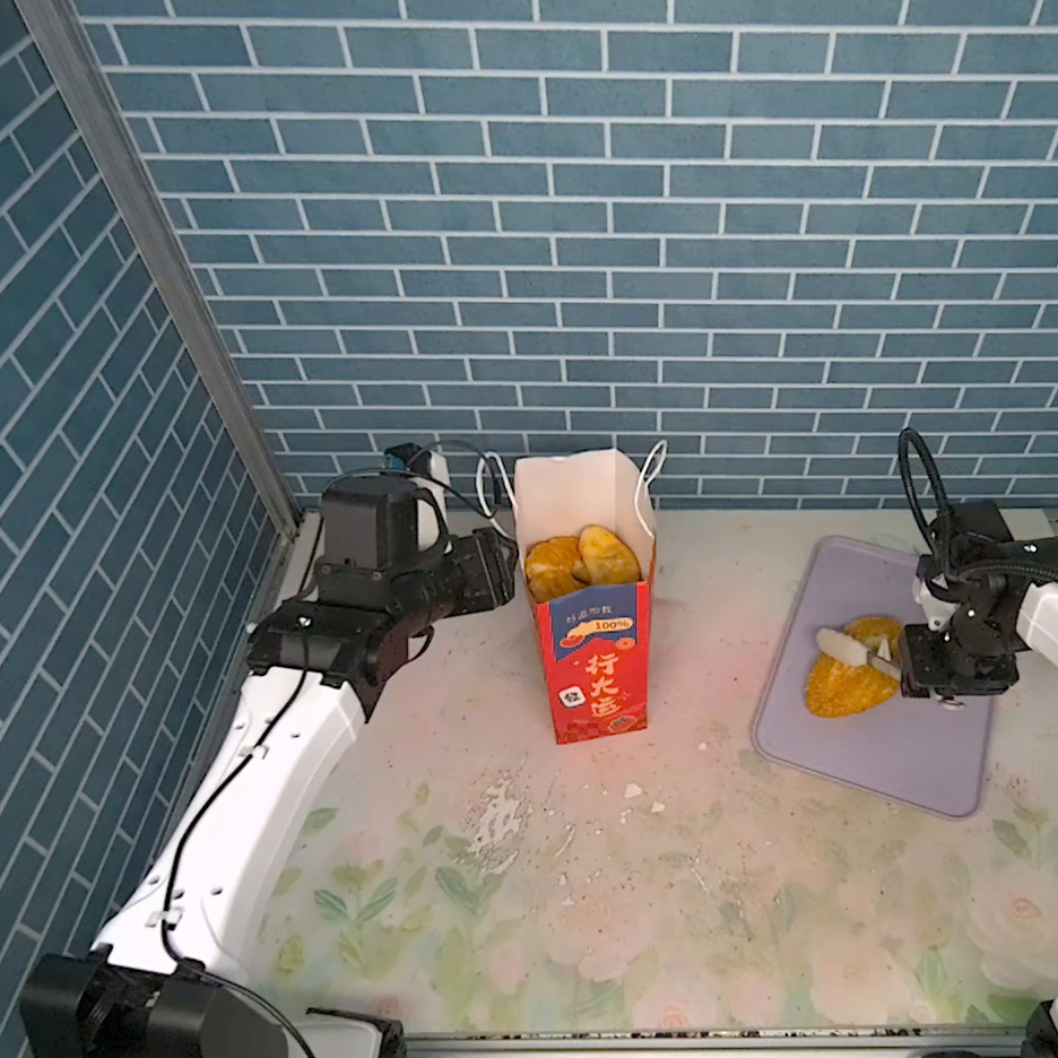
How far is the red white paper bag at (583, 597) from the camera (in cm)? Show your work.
Edge pixels: (572, 454), (594, 740)
Physical size ~ 33.1 cm
Size in the image = sqrt((594 - 572)**2 + (740 - 454)**2) = 287 px
Focal length ~ 830 px
Depth = focal length * physical size / size in the image = 830 * 33.1 / 287 = 95.7 cm
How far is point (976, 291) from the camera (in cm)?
101.1
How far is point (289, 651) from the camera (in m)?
0.53
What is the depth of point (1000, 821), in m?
0.94
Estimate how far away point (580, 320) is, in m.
1.05
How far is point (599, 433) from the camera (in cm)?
118.0
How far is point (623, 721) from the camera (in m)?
0.97
